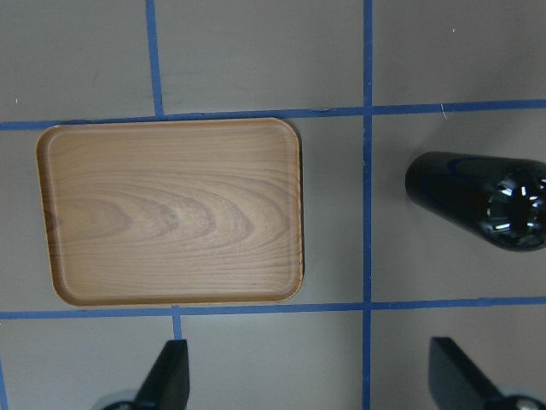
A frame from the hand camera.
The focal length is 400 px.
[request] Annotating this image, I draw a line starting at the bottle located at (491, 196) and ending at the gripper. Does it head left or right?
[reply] left
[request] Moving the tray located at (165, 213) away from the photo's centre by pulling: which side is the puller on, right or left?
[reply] left
